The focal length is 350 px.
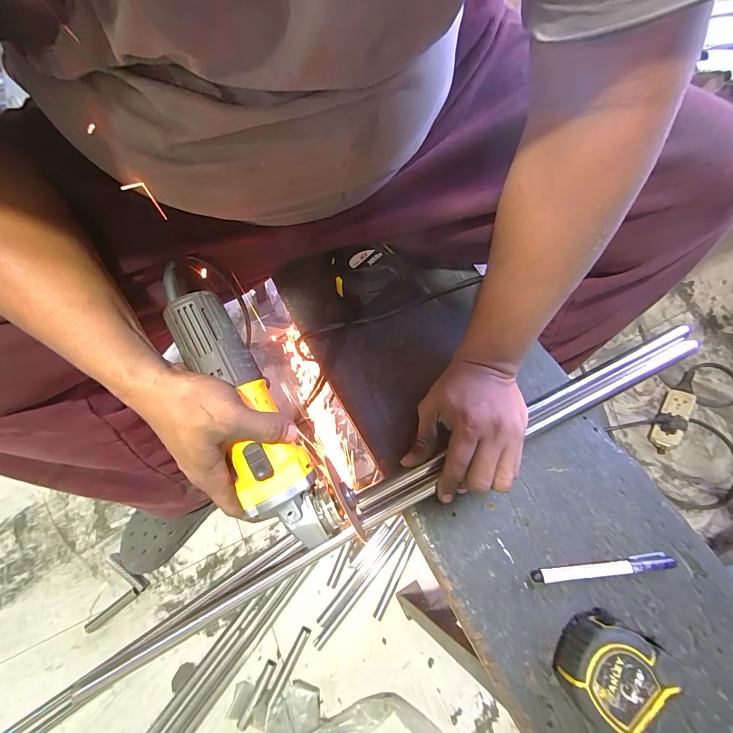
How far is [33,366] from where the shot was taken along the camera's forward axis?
35.2cm

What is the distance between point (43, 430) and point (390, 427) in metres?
0.389

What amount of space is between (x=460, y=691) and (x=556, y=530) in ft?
1.541

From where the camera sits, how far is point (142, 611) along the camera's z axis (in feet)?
2.226

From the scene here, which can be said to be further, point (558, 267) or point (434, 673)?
point (434, 673)

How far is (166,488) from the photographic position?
593 mm

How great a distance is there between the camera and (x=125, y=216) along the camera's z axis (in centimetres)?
34.5

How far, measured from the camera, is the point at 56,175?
1.061 ft

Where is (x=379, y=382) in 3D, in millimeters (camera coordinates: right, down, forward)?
(15, 19, 426)

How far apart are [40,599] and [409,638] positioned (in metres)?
0.721

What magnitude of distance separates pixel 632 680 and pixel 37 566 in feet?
3.238

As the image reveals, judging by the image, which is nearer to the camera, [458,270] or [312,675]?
[458,270]

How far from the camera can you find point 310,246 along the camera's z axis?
0.402 metres

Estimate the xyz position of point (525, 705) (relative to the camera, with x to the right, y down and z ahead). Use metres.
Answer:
(0.137, 0.291, 0.303)

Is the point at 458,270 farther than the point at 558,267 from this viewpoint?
Yes

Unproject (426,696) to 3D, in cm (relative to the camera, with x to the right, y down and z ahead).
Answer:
(10.4, 57.3, 61.3)

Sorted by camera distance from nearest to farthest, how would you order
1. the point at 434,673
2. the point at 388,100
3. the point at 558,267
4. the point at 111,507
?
the point at 388,100
the point at 558,267
the point at 434,673
the point at 111,507

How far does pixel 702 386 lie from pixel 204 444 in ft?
3.386

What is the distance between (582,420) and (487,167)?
0.289 metres

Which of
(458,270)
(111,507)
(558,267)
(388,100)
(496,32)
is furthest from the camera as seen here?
(111,507)

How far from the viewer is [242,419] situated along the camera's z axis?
0.285 meters

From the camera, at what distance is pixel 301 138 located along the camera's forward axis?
0.247 meters

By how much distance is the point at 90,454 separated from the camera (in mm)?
463
